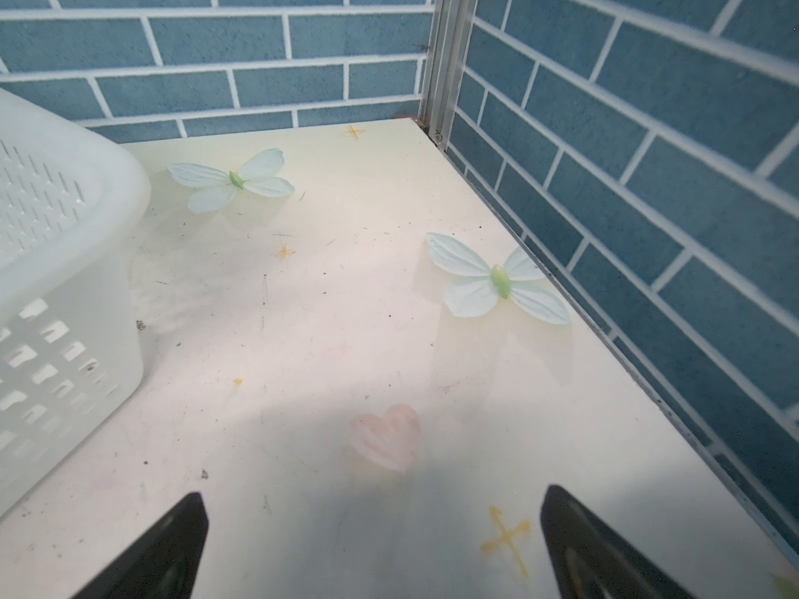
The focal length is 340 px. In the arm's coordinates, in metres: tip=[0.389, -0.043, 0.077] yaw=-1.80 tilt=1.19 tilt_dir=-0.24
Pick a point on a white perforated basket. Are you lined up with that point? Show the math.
White perforated basket: at (15, 198)
Where the gripper would land, going straight down: (360, 546)
Error right in the picture ≈ -0.177 m
Error up in the picture ≈ 0.123 m
Picture right, in the arm's axes = (cos(yaw), sin(yaw)) = (cos(-1.80), sin(-1.80)) = (-0.227, -0.974)
Picture up, in the arm's axes = (-sin(yaw), cos(yaw)) = (0.974, -0.227)
Move = error right * picture right + error up * picture up = -0.177 * (-0.227, -0.974) + 0.123 * (0.974, -0.227) = (0.160, 0.144) m
Goal = tip + move = (0.389, -0.043) + (0.160, 0.144) = (0.549, 0.101) m
Distance to move = sqrt(0.160^2 + 0.144^2) = 0.215 m
Lined up (within 0.02 m)? 0.215 >= 0.02, so no
